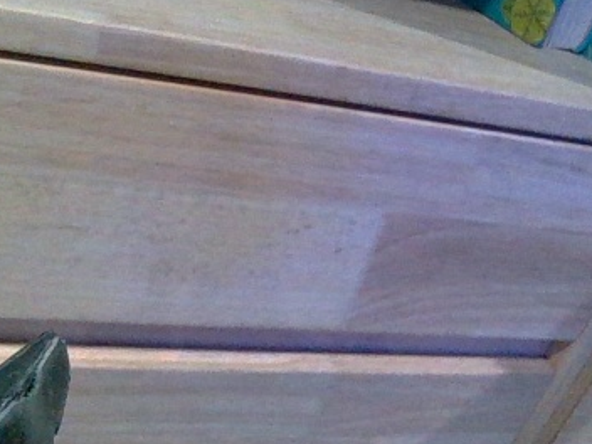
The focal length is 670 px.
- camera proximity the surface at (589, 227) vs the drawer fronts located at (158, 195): drawer fronts located at (158, 195)
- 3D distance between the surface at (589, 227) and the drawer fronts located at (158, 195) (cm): 23.9
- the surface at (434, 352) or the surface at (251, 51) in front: surface at (251, 51)
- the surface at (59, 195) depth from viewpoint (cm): 28.9
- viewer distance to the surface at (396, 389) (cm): 41.6
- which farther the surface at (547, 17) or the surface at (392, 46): surface at (547, 17)
